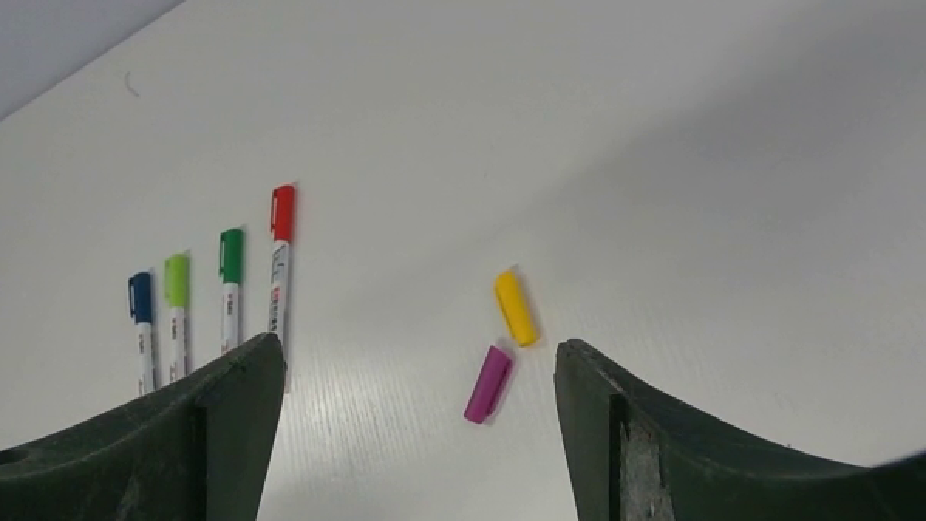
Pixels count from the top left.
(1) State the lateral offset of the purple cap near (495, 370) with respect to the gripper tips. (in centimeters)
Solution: 3.1 cm right
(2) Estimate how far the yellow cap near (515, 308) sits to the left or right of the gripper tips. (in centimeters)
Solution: 4.2 cm right
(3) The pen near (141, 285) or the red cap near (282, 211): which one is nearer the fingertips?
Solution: the red cap
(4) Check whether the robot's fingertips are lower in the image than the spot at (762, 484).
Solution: no
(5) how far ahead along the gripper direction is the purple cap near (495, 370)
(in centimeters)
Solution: about 8.7 cm
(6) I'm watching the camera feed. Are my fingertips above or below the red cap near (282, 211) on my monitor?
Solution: below
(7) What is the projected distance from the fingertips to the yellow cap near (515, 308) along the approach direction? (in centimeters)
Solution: about 11.5 cm
